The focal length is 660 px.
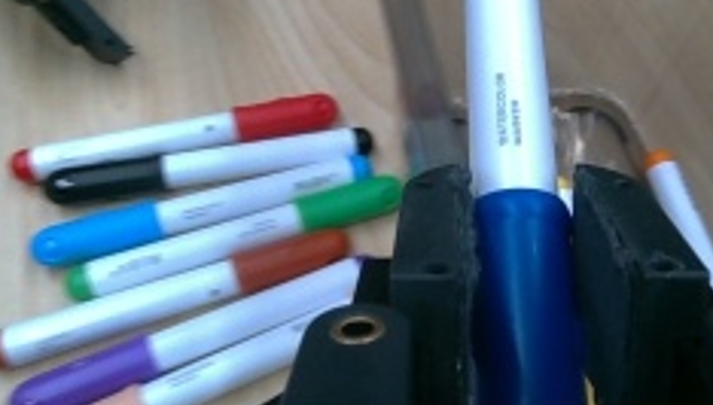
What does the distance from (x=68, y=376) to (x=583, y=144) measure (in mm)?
238

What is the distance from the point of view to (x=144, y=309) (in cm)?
26.1

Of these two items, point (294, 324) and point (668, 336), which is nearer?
point (668, 336)

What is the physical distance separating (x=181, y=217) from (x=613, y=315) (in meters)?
0.225

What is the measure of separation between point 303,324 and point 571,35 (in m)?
0.184

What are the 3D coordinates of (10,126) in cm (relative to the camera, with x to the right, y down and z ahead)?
(-15.0, -3.4, 31.7)

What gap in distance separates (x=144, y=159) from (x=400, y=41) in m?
0.153

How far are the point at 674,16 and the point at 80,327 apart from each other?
0.906ft

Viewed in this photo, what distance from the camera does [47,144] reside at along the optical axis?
29.6 cm

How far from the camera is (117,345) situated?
254mm

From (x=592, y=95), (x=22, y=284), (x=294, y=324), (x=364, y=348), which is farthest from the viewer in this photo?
(x=592, y=95)

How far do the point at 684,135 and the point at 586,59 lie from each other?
0.062 metres

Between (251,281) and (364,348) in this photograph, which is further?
(251,281)

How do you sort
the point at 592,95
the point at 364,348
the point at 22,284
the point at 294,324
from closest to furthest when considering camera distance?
the point at 364,348
the point at 294,324
the point at 22,284
the point at 592,95

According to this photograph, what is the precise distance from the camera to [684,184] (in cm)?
28.7

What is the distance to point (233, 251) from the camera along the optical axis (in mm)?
274

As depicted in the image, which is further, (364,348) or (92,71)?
(92,71)

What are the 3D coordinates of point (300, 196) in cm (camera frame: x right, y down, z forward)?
(-2.2, -0.3, 28.7)

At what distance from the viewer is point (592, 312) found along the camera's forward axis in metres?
0.086

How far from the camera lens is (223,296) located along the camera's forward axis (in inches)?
10.48

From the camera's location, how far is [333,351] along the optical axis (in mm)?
68

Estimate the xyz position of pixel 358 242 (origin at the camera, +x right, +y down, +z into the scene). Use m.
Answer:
(0.002, 0.017, 0.290)

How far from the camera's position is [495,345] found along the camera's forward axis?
0.292ft
